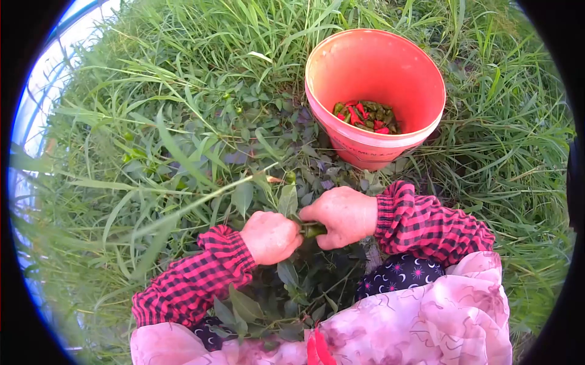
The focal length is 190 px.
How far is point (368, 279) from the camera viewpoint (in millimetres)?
252

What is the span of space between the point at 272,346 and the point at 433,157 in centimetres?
67.4

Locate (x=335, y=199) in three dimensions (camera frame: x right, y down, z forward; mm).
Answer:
(54, 21, 246)

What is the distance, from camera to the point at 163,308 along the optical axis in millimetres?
162

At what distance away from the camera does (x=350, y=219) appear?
226 mm

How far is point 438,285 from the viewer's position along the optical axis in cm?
13.8

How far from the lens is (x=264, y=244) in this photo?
9.67 inches

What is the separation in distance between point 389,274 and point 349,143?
296 millimetres

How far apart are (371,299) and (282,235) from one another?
160 mm

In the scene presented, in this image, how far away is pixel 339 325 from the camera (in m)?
0.189

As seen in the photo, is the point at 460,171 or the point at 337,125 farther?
the point at 460,171

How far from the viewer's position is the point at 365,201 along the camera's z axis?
0.234 meters

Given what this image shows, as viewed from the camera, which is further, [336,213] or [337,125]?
[337,125]

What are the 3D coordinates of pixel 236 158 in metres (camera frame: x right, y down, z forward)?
(-0.193, -0.084, 0.601)

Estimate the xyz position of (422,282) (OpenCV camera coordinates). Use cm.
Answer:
(16.5, 12.8, 17.8)

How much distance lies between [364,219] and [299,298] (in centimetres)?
15.3

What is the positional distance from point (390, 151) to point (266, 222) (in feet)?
1.044

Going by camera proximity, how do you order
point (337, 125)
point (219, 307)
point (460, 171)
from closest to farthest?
point (219, 307)
point (337, 125)
point (460, 171)

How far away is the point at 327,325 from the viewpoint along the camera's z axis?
199mm

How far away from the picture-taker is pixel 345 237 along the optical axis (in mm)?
231

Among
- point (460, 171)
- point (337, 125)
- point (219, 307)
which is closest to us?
point (219, 307)

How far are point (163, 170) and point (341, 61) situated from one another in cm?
56.1
